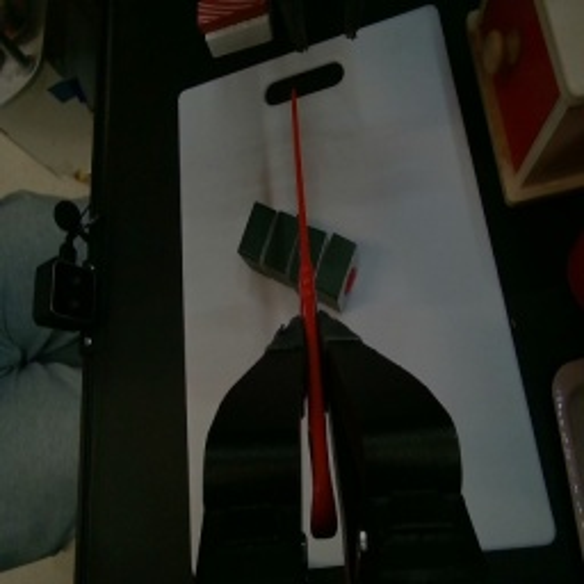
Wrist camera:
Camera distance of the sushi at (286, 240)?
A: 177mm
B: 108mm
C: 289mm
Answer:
C
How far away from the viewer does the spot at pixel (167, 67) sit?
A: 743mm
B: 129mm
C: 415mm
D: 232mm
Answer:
C
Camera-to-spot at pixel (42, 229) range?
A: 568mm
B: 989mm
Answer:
A
